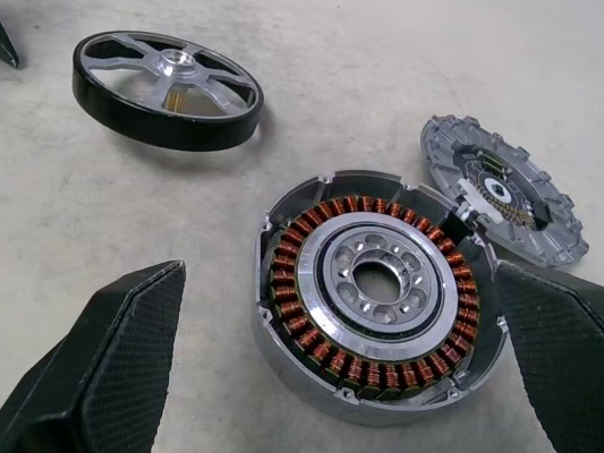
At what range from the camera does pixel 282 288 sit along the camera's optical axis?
0.483 ft

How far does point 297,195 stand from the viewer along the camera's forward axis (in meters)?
0.167

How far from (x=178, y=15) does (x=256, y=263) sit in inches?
7.37

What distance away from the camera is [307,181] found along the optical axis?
0.551ft

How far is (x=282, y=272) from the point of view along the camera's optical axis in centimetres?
15.0

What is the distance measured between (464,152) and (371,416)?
0.452ft

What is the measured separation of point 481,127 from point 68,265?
8.61 inches

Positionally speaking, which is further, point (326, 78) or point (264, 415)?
point (326, 78)

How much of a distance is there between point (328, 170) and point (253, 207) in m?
0.044

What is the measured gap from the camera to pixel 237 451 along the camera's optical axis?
0.446 ft

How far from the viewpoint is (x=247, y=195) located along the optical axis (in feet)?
0.635

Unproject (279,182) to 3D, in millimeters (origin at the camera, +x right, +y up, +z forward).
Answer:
(-10, 19, 201)

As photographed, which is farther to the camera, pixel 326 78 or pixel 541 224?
pixel 326 78

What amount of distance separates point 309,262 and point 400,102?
0.138m

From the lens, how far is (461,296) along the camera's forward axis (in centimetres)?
16.1

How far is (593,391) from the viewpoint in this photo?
70 mm

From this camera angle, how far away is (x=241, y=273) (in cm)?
17.2

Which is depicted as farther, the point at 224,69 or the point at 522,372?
the point at 224,69

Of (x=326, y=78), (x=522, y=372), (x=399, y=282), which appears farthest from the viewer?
(x=326, y=78)

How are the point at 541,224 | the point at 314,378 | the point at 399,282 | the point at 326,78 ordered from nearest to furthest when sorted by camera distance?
the point at 314,378
the point at 399,282
the point at 541,224
the point at 326,78

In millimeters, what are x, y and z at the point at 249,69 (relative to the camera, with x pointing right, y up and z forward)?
(-28, 85, 243)

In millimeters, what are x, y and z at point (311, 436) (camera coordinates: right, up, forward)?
(3, -67, 143)
